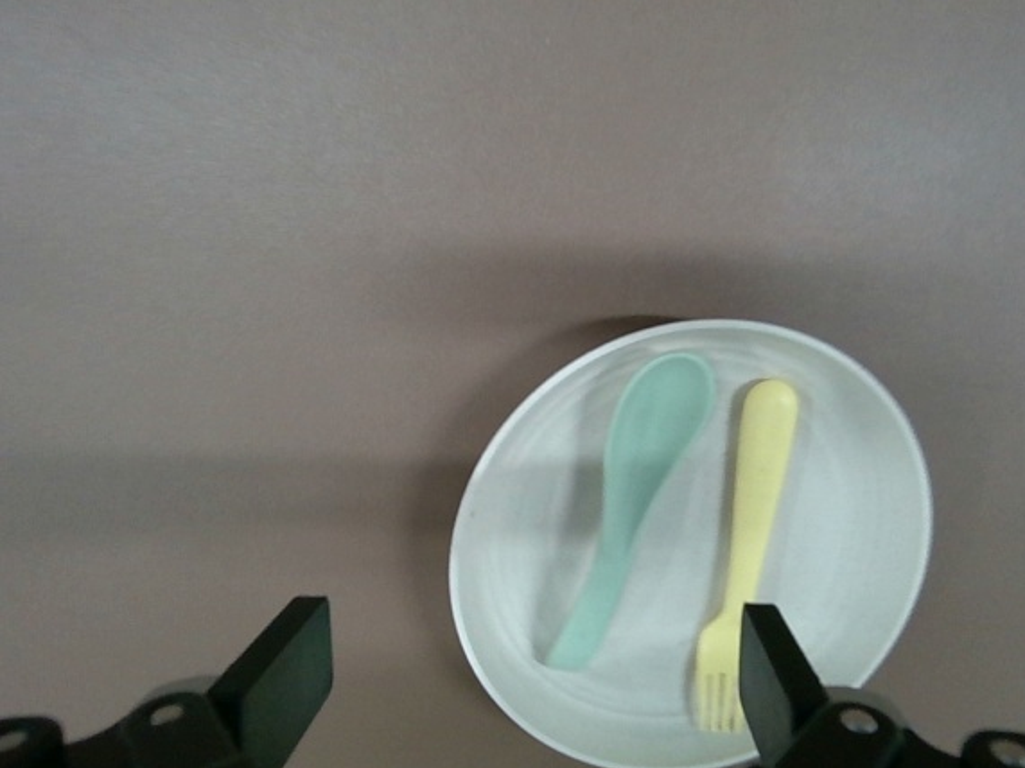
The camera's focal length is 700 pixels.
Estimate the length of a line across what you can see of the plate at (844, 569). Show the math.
True size ≈ 19.8 cm
Opposite edges: (483, 682), (893, 402)
Apparent size = √((893 − 483)² + (682 − 402)²) = 496 px
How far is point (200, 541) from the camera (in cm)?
26.6
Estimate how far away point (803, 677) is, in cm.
12.1
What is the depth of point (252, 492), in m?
0.266
